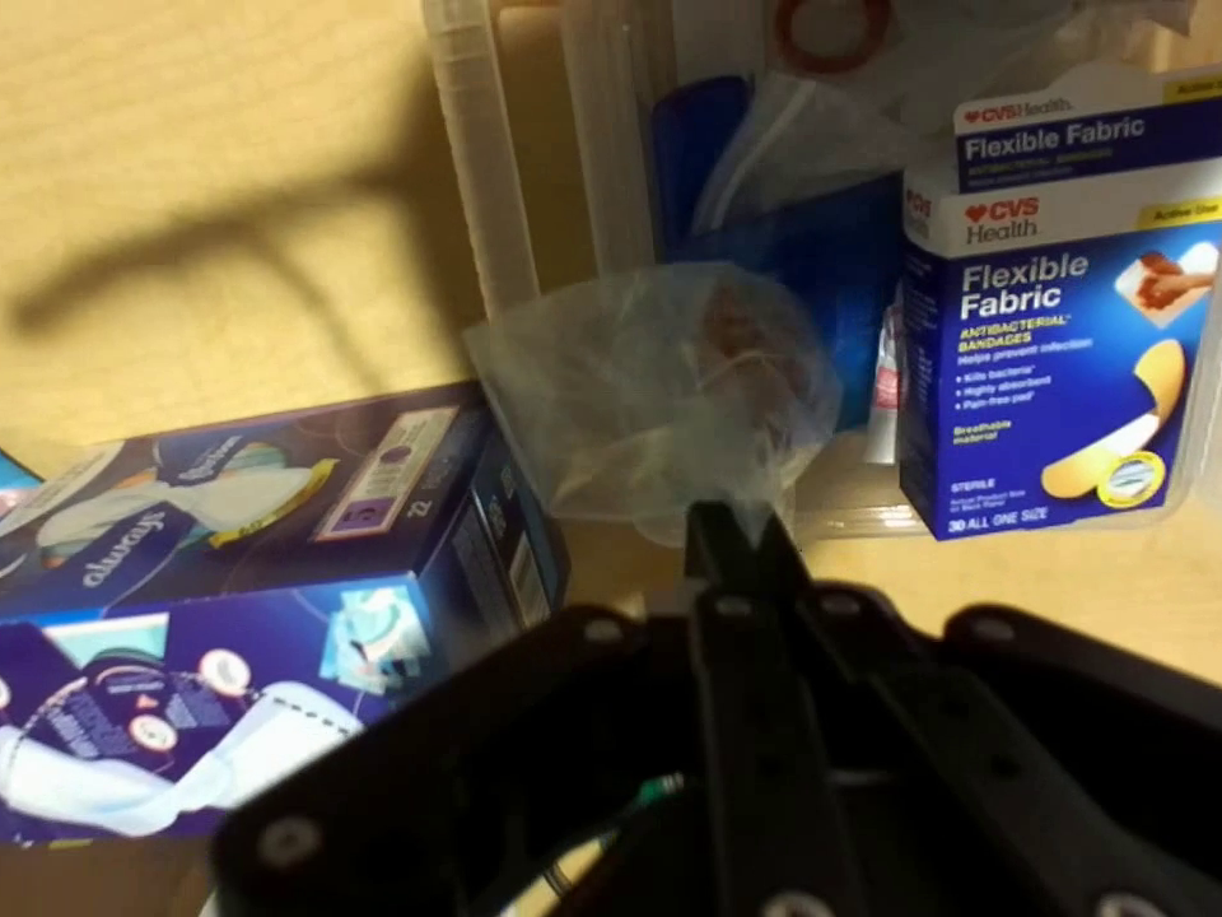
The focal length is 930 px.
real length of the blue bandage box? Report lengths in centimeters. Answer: Probably 13.3 cm.
